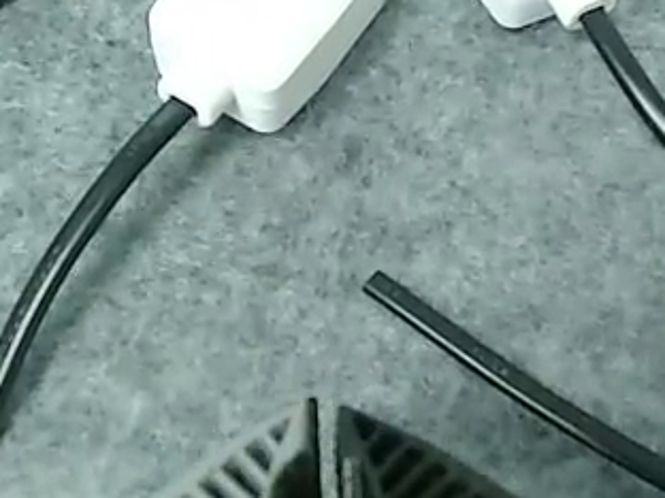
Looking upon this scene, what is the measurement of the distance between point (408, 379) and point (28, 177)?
8.1 centimetres

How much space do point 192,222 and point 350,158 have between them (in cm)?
3.3

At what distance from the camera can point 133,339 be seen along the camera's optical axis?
175 millimetres

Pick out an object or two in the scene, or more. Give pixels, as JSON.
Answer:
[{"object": "black cord", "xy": [593, 428]}]

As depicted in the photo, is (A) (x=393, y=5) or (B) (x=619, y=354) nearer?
(B) (x=619, y=354)

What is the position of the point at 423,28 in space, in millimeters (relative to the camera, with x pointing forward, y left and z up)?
(201, -19, 46)

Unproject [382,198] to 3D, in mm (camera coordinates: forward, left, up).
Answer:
(186, -10, 10)

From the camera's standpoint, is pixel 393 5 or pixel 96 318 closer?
pixel 96 318

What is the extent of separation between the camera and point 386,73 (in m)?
0.197

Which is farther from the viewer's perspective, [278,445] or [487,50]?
[487,50]

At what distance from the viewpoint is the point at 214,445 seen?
0.550 ft

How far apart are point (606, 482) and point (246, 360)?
68 mm

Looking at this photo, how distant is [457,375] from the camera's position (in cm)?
17.4

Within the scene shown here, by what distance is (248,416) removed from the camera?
170mm

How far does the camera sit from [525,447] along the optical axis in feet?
0.555

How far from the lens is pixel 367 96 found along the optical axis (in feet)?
0.638

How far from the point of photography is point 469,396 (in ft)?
0.565

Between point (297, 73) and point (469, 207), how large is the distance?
0.042 metres
